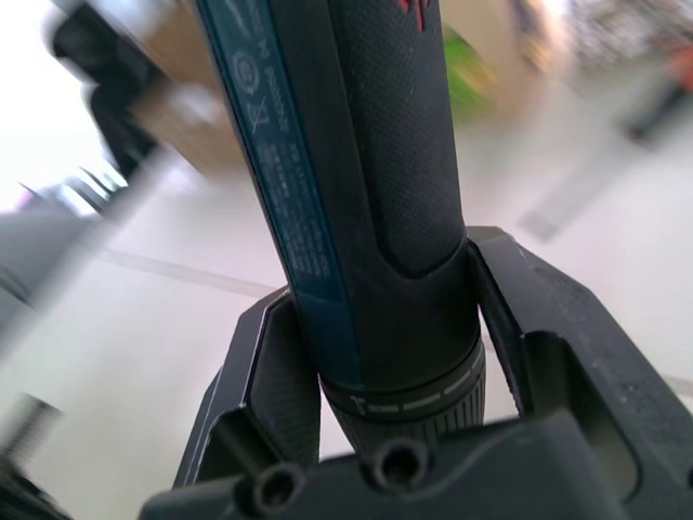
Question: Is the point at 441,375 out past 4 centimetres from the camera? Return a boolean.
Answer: True

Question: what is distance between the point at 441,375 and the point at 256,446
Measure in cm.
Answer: About 3.5 centimetres

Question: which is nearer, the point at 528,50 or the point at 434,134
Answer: The point at 434,134

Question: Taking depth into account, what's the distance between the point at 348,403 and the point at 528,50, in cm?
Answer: About 36.4 centimetres

